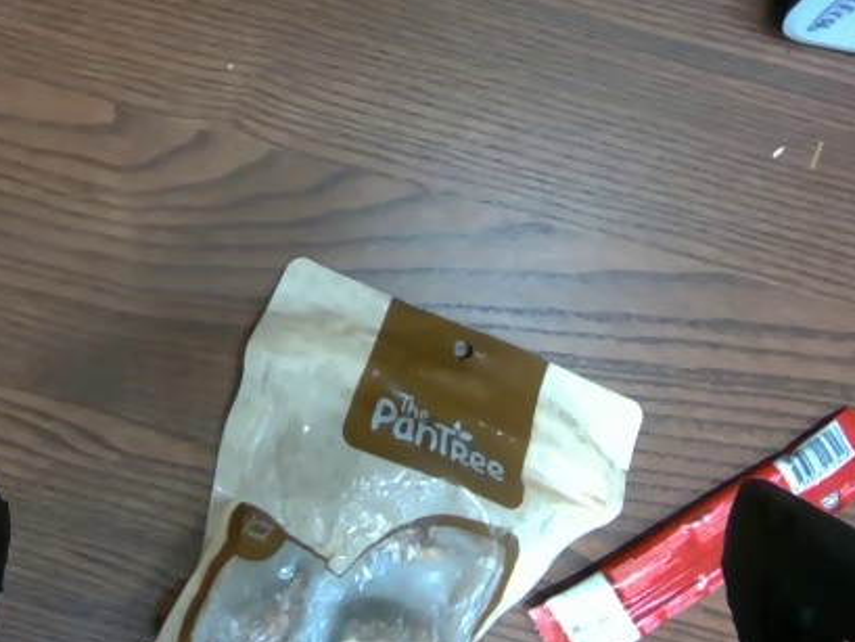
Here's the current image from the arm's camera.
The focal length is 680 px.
Operator: Distance from the end of the fingers to the tan snack bag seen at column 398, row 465, please. Measure in cm. Just the number.
Robot: 15.3
